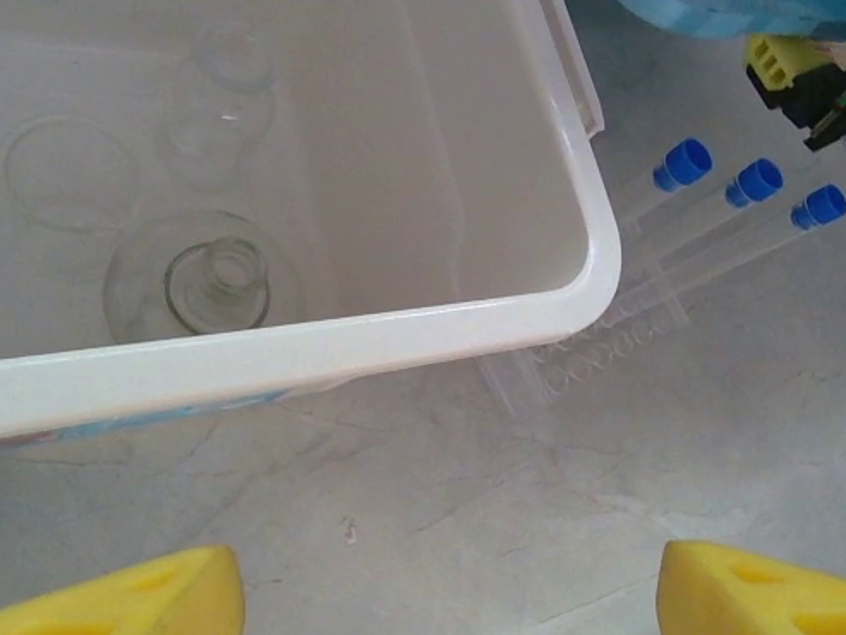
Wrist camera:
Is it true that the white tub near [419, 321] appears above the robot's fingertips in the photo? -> yes
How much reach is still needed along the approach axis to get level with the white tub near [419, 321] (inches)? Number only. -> 3.1
